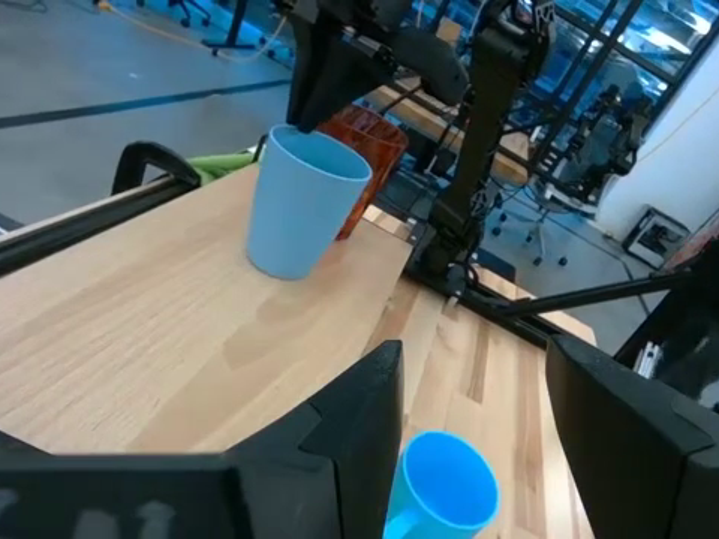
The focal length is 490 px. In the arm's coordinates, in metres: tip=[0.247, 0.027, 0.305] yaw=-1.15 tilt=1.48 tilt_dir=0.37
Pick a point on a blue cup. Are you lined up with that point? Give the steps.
Blue cup: pixel (315, 172)
Spot straight below the gripper: below the picture
Gap right in the picture: about -0.071 m
Gap up in the picture: about 0.239 m
Picture right, in the arm's axes = (cos(yaw), sin(yaw)) = (cos(-1.15), sin(-1.15)) = (0.408, -0.913)
Picture up, in the arm's axes = (-sin(yaw), cos(yaw)) = (0.913, 0.408)
Move = gap right * picture right + gap up * picture up = -0.071 * (0.408, -0.913) + 0.239 * (0.913, 0.408) = (0.189, 0.162) m
Target = tip + move = (0.247, 0.027) + (0.189, 0.162) = (0.436, 0.189) m
Length of the move = sqrt(0.189^2 + 0.162^2) = 0.249 m
Lined up (within 0.02 m)? 0.249 >= 0.02, so no
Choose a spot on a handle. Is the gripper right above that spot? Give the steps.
Handle: pixel (409, 518)
Spot straight below the gripper: below the picture
Gap right in the picture: about 0.095 m
Gap up in the picture: about 0.148 m
Picture right, in the arm's axes = (cos(yaw), sin(yaw)) = (cos(-1.15), sin(-1.15)) = (0.408, -0.913)
Picture up, in the arm's axes = (-sin(yaw), cos(yaw)) = (0.913, 0.408)
Move = gap right * picture right + gap up * picture up = 0.095 * (0.408, -0.913) + 0.148 * (0.913, 0.408) = (0.174, -0.026) m
Target = tip + move = (0.247, 0.027) + (0.174, -0.026) = (0.421, 0.001) m
Length of the move = sqrt(0.174^2 + (-0.026)^2) = 0.176 m
Lined up (within 0.02 m)? 0.176 >= 0.02, so no
